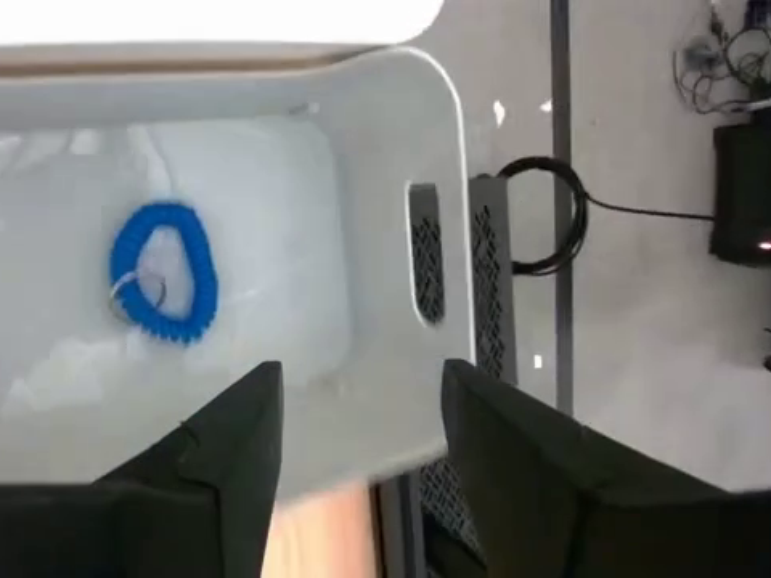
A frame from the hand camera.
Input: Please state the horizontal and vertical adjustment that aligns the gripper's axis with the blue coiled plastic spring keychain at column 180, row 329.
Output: Left by 6.3 centimetres and down by 3.3 centimetres.
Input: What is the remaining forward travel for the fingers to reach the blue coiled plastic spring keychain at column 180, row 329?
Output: ~9.7 centimetres.
